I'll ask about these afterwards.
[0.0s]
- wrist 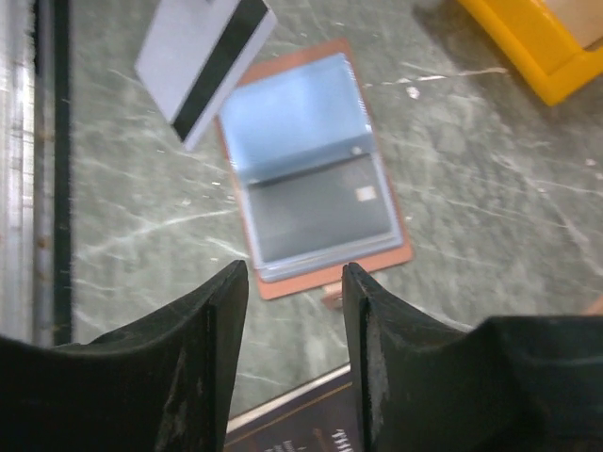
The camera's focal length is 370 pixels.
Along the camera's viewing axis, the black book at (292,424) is 22.6 cm out.
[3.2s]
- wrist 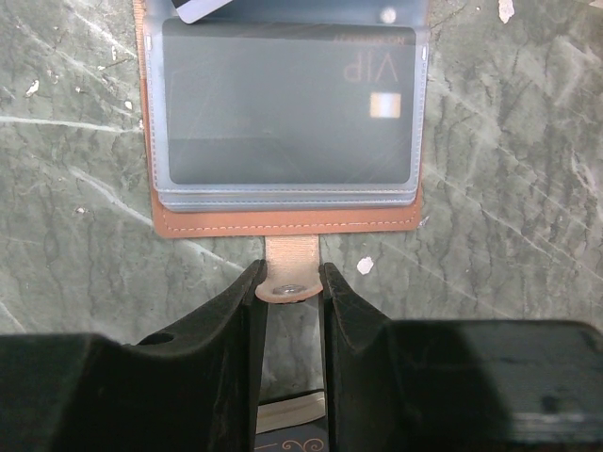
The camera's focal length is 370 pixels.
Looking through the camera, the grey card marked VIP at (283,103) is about 12.7 cm away.
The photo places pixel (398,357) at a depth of 3.6 cm.
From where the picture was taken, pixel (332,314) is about 9.1 cm away.
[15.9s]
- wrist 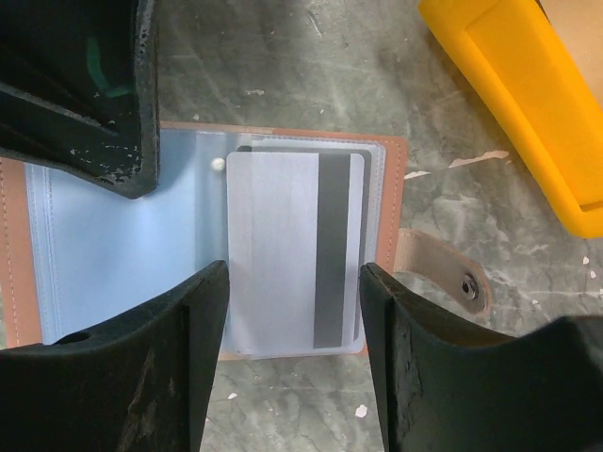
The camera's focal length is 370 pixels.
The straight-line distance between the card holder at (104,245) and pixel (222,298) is 5.4 cm.
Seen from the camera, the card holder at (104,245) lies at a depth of 14.8 cm.
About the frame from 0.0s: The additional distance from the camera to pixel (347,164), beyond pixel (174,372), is 16.6 cm.
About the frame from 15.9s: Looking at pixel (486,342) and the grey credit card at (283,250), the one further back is the grey credit card at (283,250).
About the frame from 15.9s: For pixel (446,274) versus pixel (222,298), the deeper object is pixel (446,274).
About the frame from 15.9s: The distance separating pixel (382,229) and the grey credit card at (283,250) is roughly 4.9 cm.
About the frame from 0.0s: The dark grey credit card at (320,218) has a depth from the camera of 24.0 cm.
